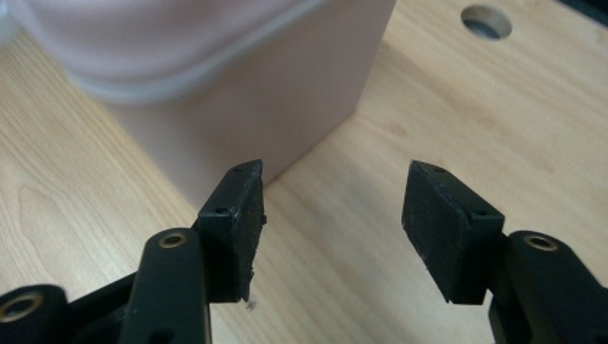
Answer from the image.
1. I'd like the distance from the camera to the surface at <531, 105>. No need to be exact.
Around 26 cm.
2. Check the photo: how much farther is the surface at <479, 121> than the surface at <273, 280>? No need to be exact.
Around 6 cm.
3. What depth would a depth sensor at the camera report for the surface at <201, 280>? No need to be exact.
Around 6 cm.
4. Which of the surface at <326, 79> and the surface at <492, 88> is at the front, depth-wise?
The surface at <326, 79>.
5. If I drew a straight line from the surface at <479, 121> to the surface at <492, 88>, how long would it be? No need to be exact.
Around 4 cm.
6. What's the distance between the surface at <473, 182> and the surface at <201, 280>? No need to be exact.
Around 22 cm.
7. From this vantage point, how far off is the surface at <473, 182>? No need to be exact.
Around 23 cm.
